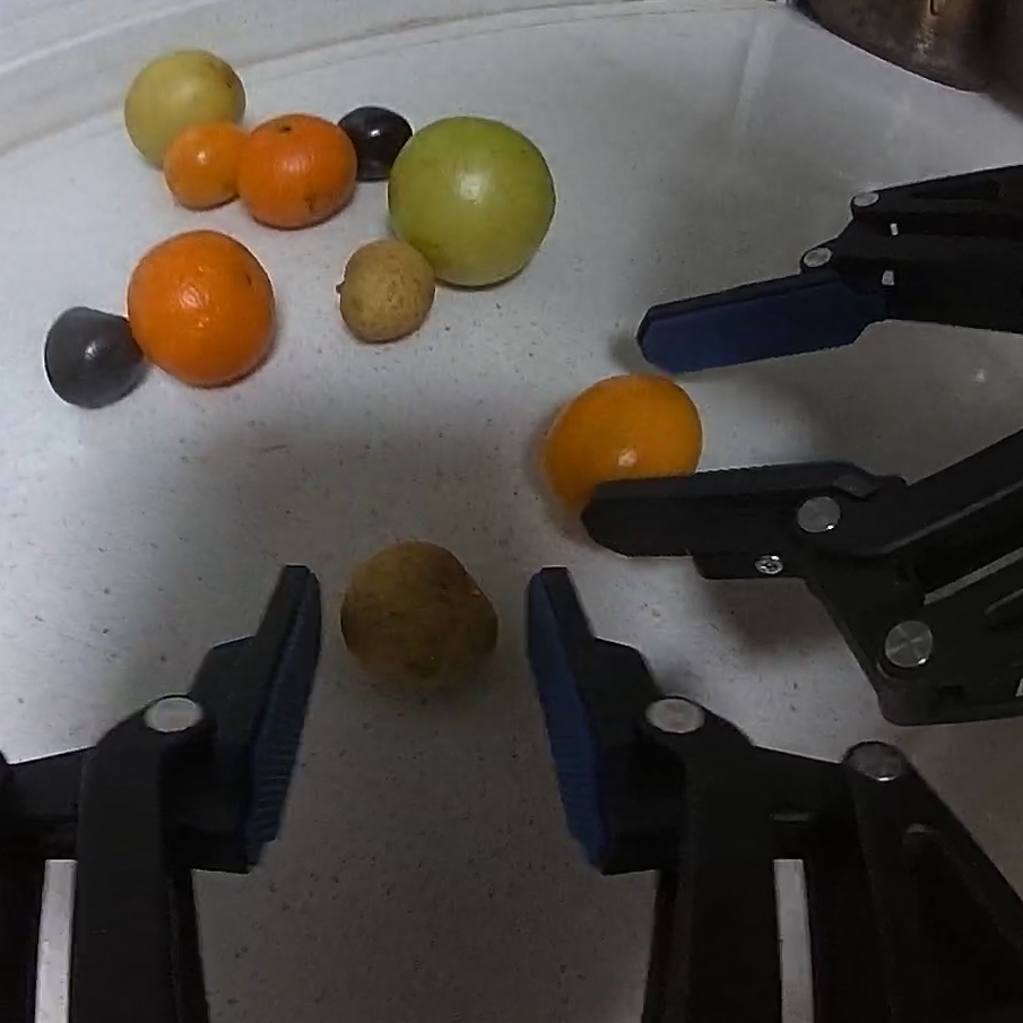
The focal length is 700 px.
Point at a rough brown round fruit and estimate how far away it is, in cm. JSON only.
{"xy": [417, 630], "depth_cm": 11.2}
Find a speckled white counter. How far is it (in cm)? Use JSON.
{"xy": [318, 943], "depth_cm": 9.3}
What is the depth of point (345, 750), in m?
0.119
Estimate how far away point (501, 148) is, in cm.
17.7
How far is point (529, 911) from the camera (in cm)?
9.7
